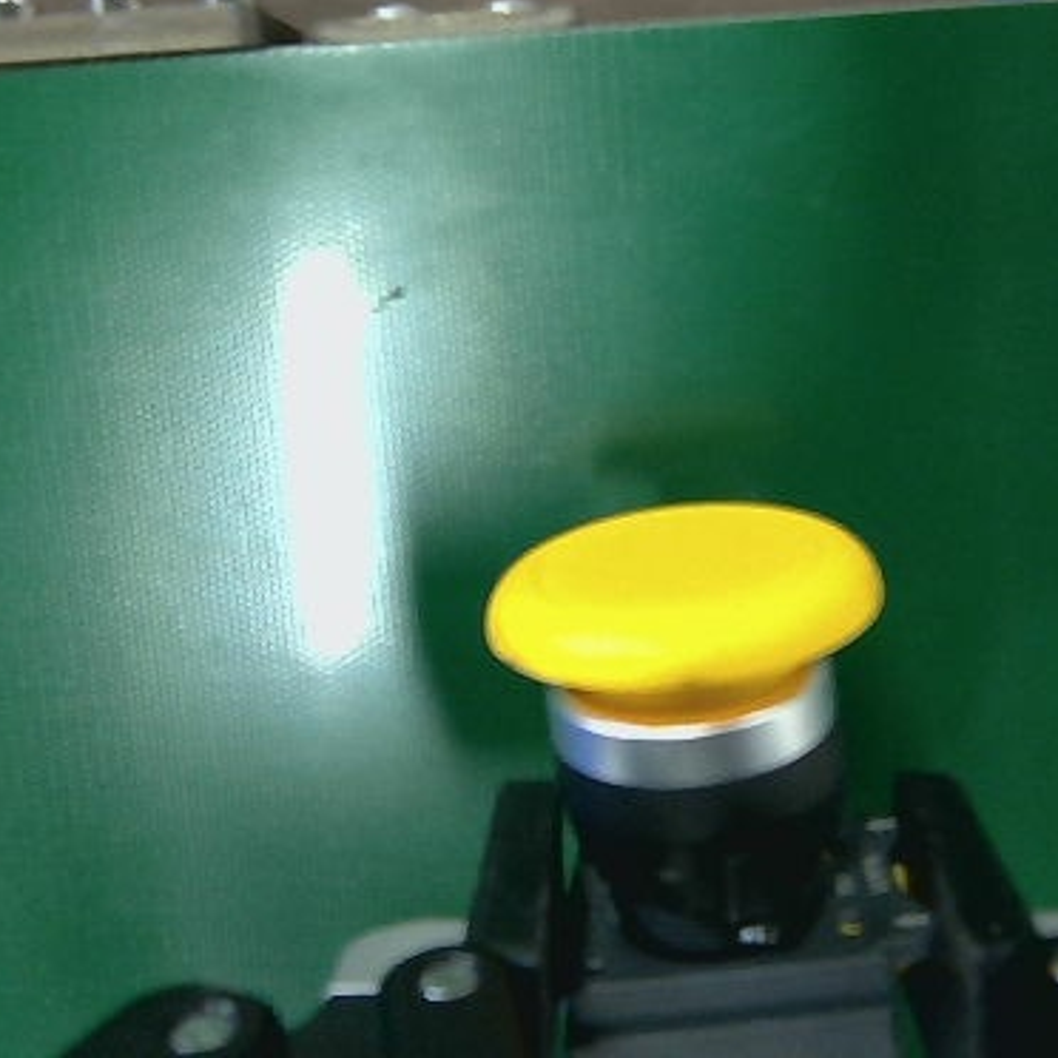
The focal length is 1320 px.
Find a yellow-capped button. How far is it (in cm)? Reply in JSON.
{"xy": [684, 610], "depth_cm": 13.2}
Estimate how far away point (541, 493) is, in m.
0.172
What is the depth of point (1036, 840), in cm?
17.6
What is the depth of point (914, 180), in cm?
16.7
